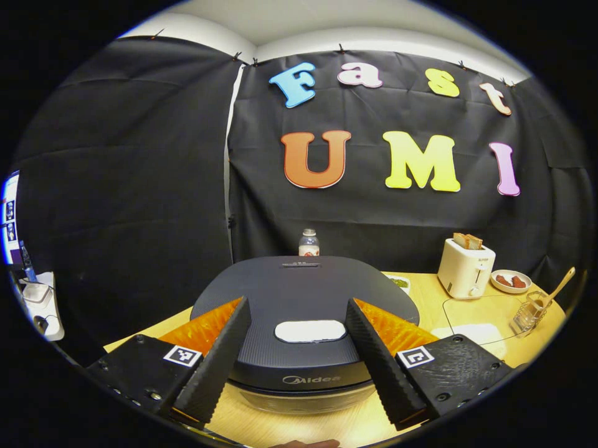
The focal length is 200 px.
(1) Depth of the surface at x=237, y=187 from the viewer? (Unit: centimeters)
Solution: 89.3 cm
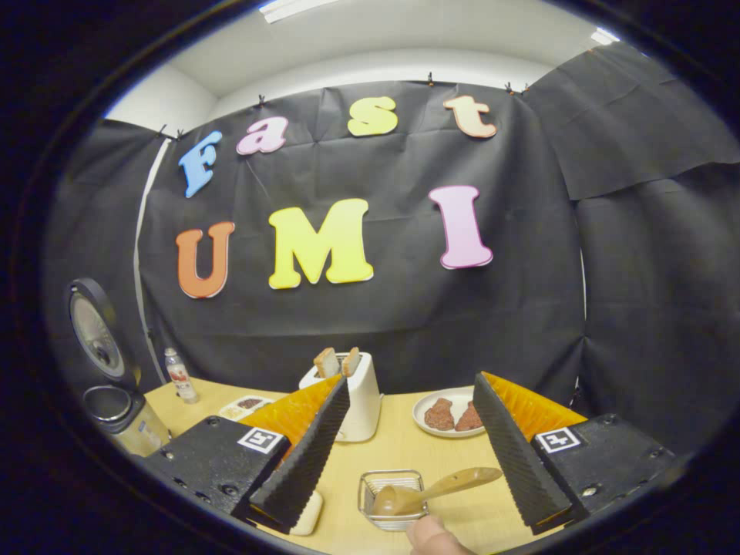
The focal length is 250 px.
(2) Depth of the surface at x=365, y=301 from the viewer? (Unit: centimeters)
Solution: 74.9 cm
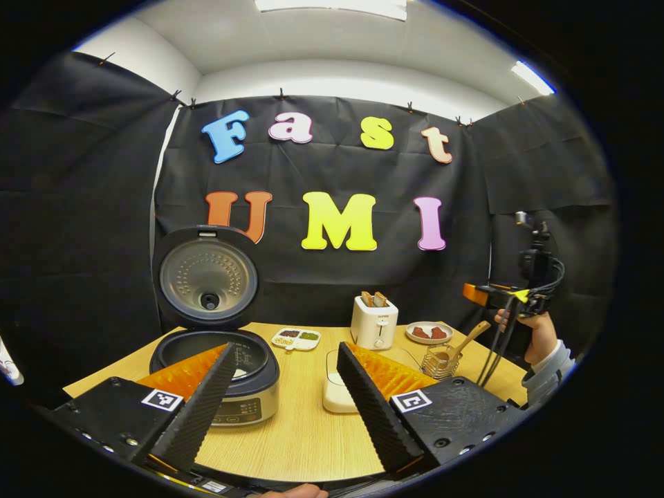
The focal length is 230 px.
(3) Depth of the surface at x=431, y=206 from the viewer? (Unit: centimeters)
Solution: 97.9 cm
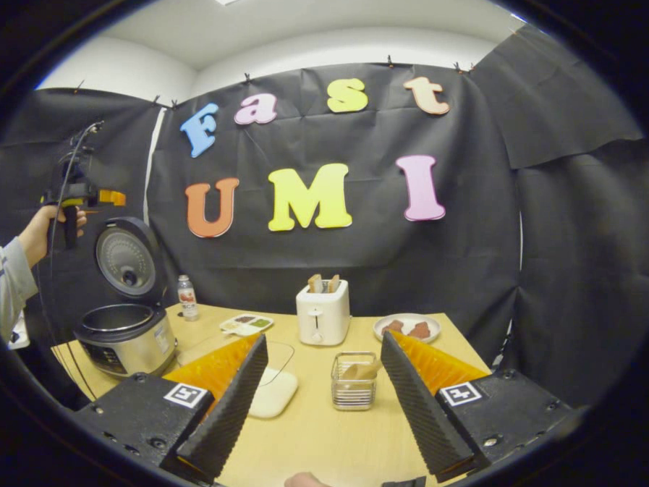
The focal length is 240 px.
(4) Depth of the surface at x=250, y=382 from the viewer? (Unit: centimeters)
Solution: 10.0 cm
